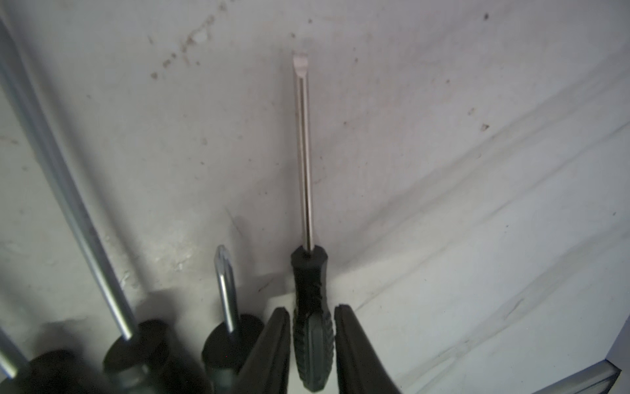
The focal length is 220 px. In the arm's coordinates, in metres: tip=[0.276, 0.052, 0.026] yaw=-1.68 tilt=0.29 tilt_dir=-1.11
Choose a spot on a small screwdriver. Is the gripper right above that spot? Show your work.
Small screwdriver: pixel (313, 338)
Going straight down, the gripper lands at: (312, 319)
Error right in the image ≈ -0.001 m
Error up in the image ≈ 0.001 m
Image right, in the arm's axes = (cos(yaw), sin(yaw)) = (cos(-1.68), sin(-1.68)) = (-0.109, -0.994)
Image up, in the arm's axes = (-sin(yaw), cos(yaw)) = (0.994, -0.109)
Move = error right × image right + error up × image up = -0.001 × (-0.109, -0.994) + 0.001 × (0.994, -0.109) = (0.001, 0.001) m
Target = tip + move = (0.276, 0.052) + (0.001, 0.001) = (0.277, 0.053) m
Length of the move = √(0.001² + 0.001²) = 0.001 m
Lined up (within 0.02 m)? 0.001 < 0.02, so yes
